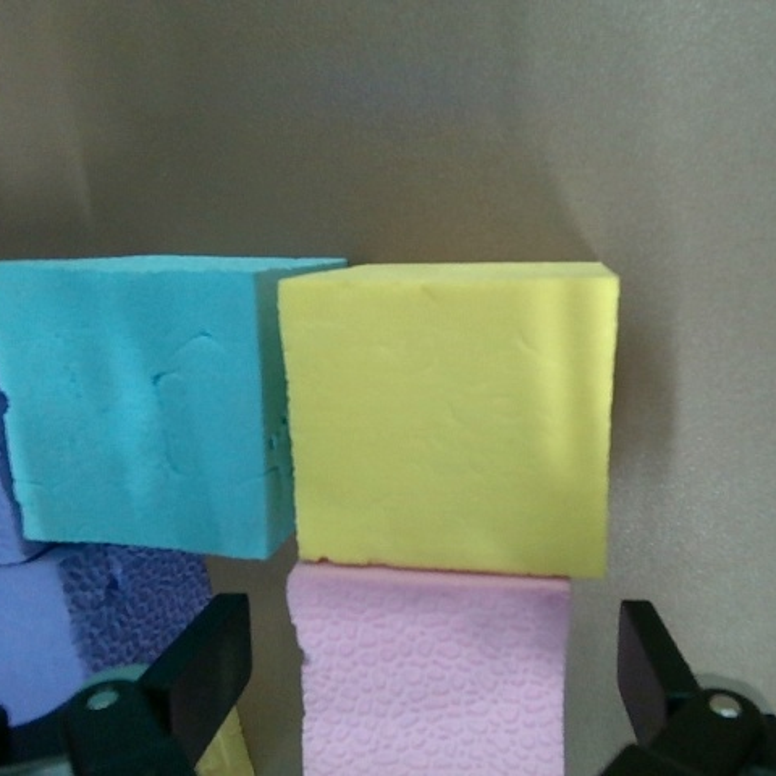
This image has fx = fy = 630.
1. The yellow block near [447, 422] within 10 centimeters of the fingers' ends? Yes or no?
yes
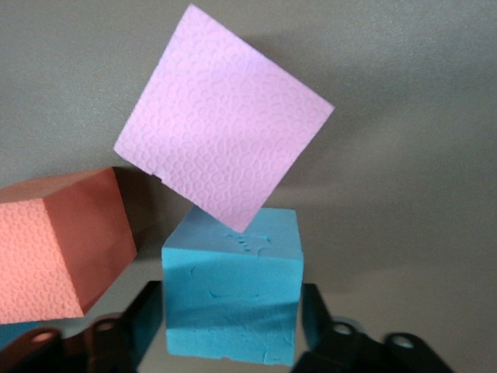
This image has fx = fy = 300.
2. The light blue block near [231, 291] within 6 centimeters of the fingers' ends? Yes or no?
yes
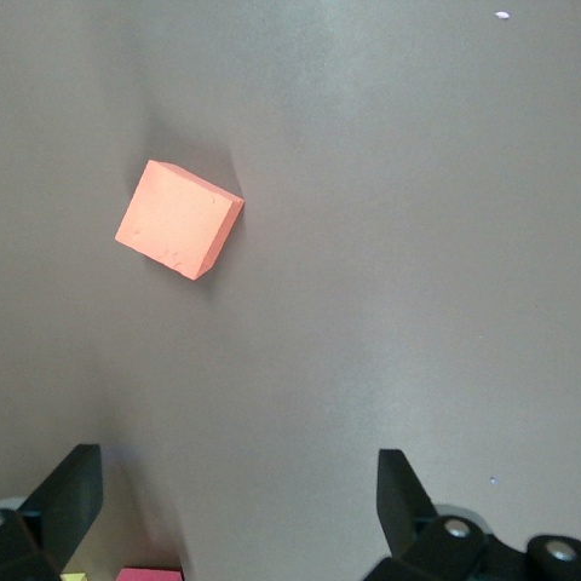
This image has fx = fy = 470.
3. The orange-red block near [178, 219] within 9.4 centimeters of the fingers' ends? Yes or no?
no
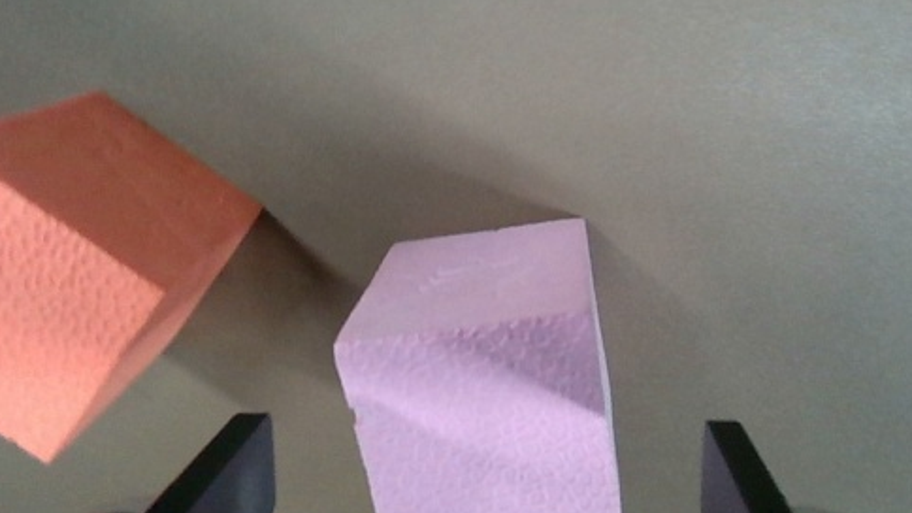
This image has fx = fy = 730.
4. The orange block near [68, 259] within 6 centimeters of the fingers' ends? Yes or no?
no
